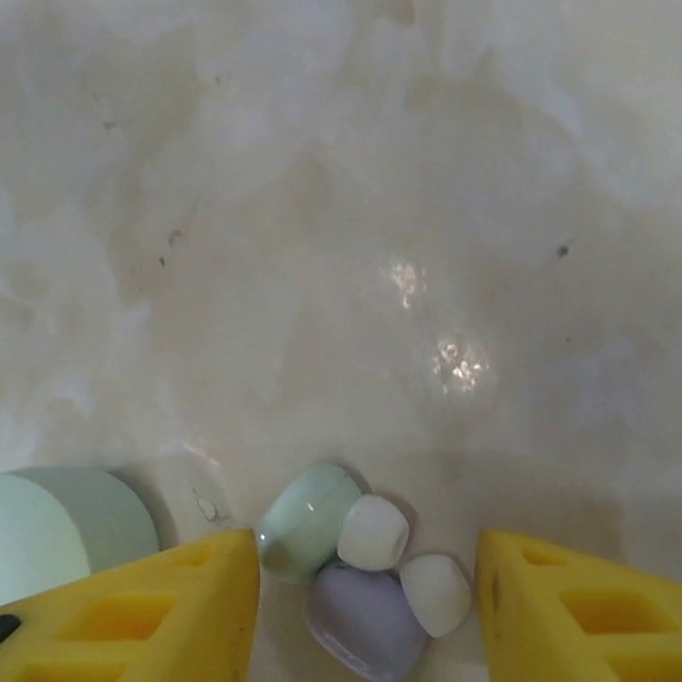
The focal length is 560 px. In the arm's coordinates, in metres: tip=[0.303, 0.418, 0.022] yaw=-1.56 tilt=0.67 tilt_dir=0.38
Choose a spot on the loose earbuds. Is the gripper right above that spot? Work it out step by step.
Loose earbuds: at (367, 625)
Spot straight below the gripper: (370, 556)
Gap right in the picture ≈ 0.000 m
Gap up in the picture ≈ -0.012 m
Picture right, in the arm's axes = (cos(yaw), sin(yaw)) = (cos(-1.56), sin(-1.56)) = (0.011, -1.000)
Picture up, in the arm's axes = (-sin(yaw), cos(yaw)) = (1.000, 0.011)
Move = gap right × picture right + gap up × picture up = 0.000 × (0.011, -1.000) + (-0.012) × (1.000, 0.011) = (-0.012, 0.000) m
New position = tip + move = (0.303, 0.418) + (-0.012, 0.000) = (0.291, 0.418) m
Distance to move = √((-0.012)² + 0.000²) = 0.012 m
Lined up (within 0.02 m)? 0.012 < 0.02, so yes
